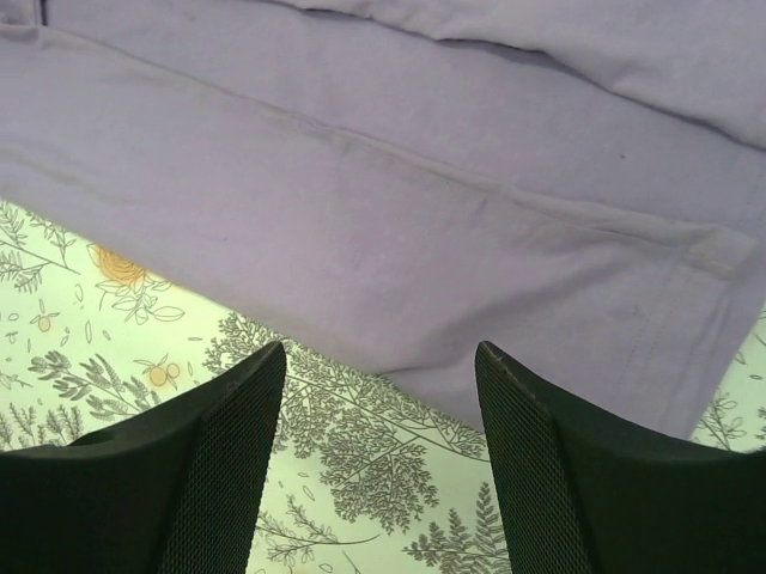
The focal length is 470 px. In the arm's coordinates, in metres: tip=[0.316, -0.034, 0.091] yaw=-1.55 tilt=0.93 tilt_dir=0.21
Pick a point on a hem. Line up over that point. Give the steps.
Hem: at (381, 148)
Where the gripper would land: (423, 337)
Gap right in the picture: about -0.019 m
Gap up in the picture: about 0.091 m
Picture right, in the arm's axes = (cos(yaw), sin(yaw)) = (cos(-1.55), sin(-1.55)) = (0.021, -1.000)
Picture up, in the arm's axes = (-sin(yaw), cos(yaw)) = (1.000, 0.021)
Move = gap right * picture right + gap up * picture up = -0.019 * (0.021, -1.000) + 0.091 * (1.000, 0.021) = (0.091, 0.021) m
Goal = tip + move = (0.316, -0.034) + (0.091, 0.021) = (0.407, -0.013) m
Distance to move = sqrt(0.091^2 + 0.021^2) = 0.093 m
Already lined up (within 0.02 m)? 0.093 >= 0.02, so no
